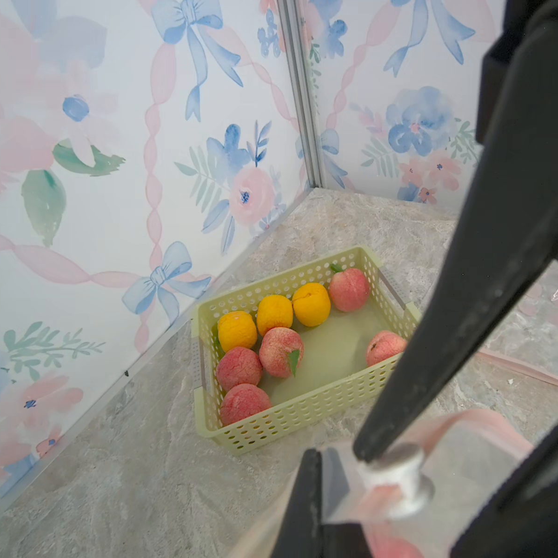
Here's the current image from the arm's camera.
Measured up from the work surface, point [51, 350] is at 9.6cm.
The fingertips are 30.3cm off the work surface.
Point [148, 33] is 37.5cm above the work surface.
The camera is 40.4cm above the work surface.
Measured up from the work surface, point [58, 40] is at 39.1cm.
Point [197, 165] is 19.0cm above the work surface.
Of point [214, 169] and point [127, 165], point [127, 165] is higher.
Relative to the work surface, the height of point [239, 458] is 0.0cm.
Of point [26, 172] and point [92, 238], point [92, 238] is lower.
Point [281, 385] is 0.0cm above the work surface.
